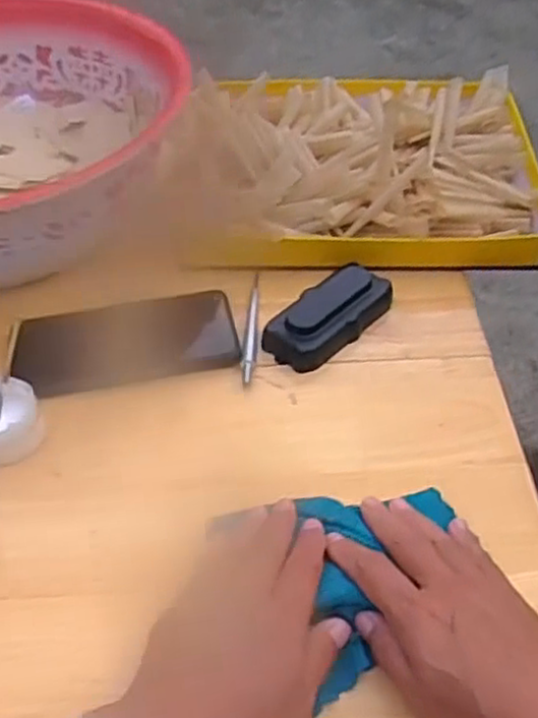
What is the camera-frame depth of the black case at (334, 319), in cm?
54.0
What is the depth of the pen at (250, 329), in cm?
54.1
